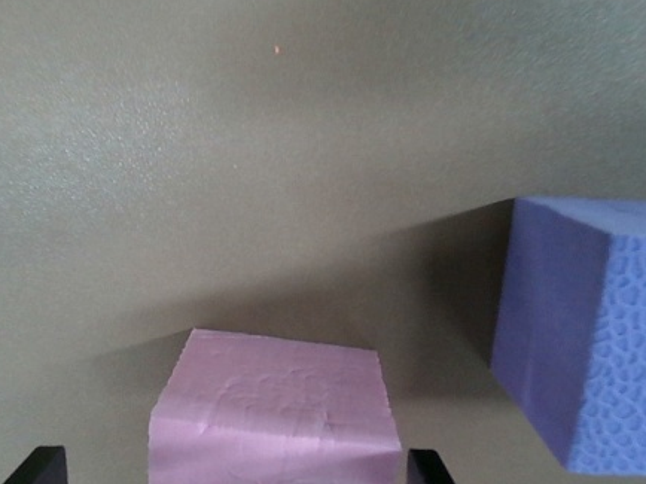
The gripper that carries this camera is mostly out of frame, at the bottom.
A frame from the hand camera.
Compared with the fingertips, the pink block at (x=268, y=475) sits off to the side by 0.9 centimeters right.
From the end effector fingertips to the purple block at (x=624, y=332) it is 10.7 centimeters.
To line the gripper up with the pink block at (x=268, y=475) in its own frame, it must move 1.1 centimeters up.
